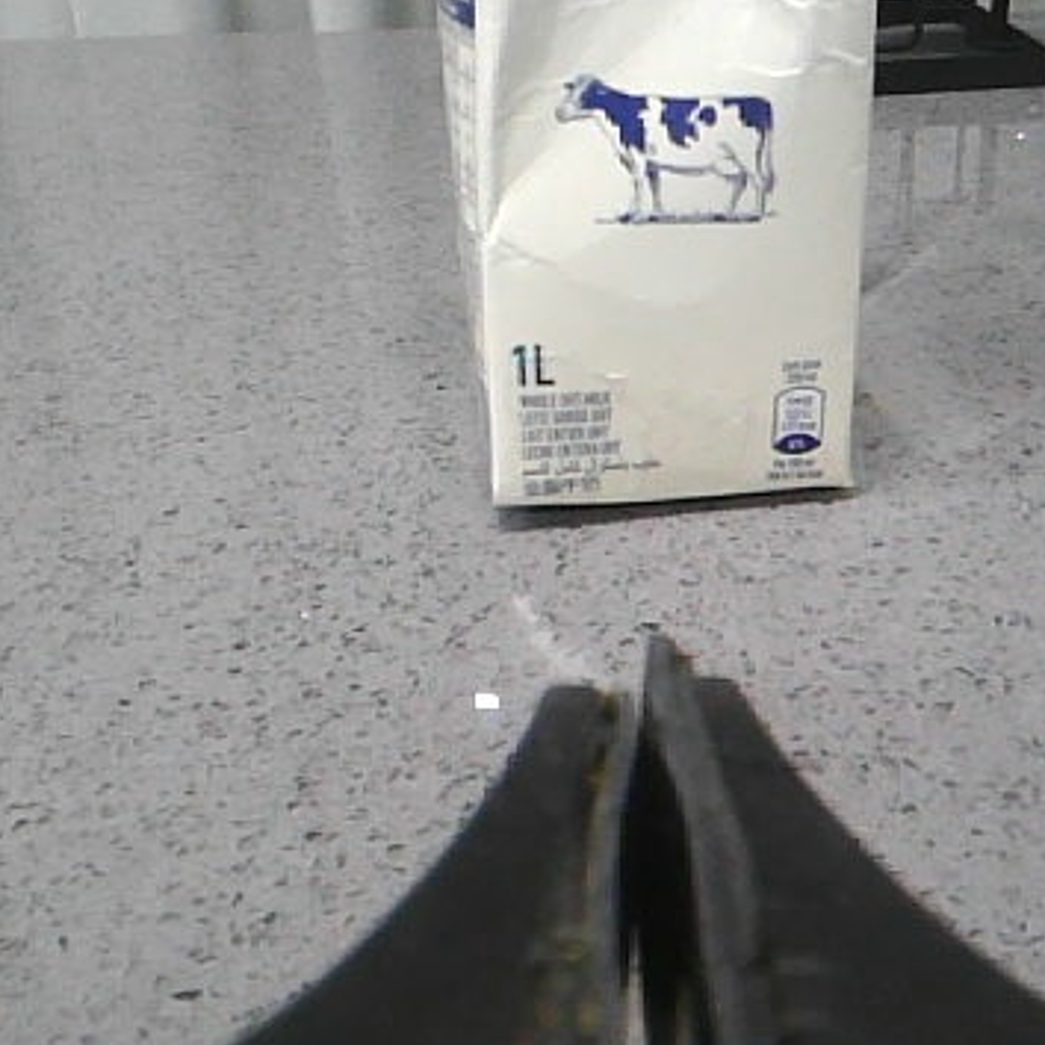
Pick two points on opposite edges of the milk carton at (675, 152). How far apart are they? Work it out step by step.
Physical size ≈ 7.4 cm
Endpoints: (456, 152), (866, 152)
Size in pixels = 866 - 456 = 410 px
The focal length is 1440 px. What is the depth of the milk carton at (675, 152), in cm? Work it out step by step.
Distance = focal length × physical size / size in pixels = 1440 × 7.4 / 410 = 26.0 cm
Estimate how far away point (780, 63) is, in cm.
25.1
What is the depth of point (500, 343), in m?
0.27
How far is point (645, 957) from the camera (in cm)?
10.8
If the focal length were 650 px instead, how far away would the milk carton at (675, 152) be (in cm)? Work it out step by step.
Distance = focal length × physical size / size in pixels = 650 × 7.4 / 410 = 11.7 cm
